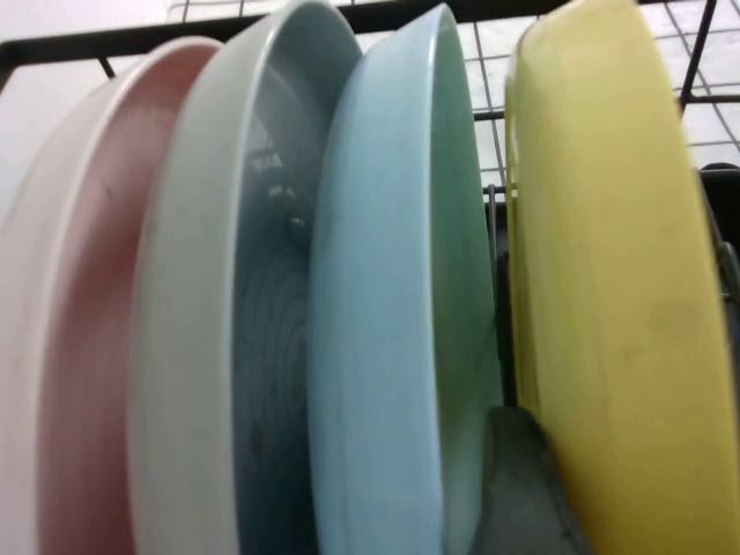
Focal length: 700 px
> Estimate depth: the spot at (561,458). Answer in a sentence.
The camera is separated from the spot at (561,458) by 9.3 centimeters.
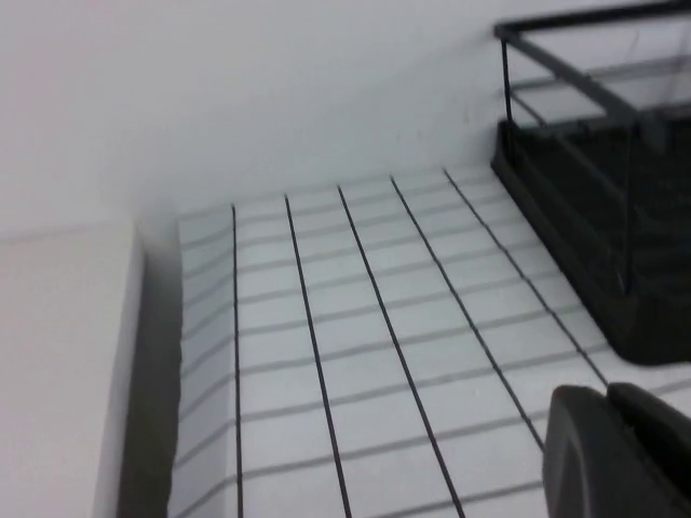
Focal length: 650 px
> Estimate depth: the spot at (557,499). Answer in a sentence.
The camera is separated from the spot at (557,499) by 10.7 centimeters.
